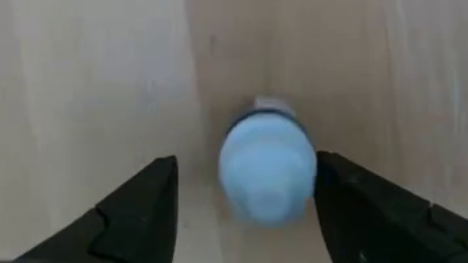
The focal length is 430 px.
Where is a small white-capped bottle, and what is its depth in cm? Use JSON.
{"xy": [269, 167], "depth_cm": 8.0}
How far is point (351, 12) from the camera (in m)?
0.100
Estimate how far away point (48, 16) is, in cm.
10.9
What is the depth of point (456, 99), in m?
0.098
